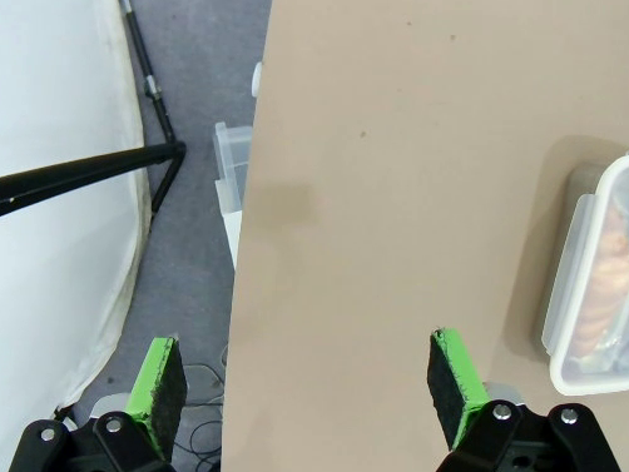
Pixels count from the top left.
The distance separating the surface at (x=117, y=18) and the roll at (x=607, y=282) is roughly 120.3 centimeters.
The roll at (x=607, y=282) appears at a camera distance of 33.6 centimeters.
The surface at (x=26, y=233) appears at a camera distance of 70.2 centimeters.
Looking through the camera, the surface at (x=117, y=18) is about 102.3 centimeters away.
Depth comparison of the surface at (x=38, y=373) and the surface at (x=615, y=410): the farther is the surface at (x=38, y=373).
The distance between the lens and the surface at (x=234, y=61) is 111.8 centimeters.
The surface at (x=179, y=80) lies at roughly 112.6 centimeters from the camera.
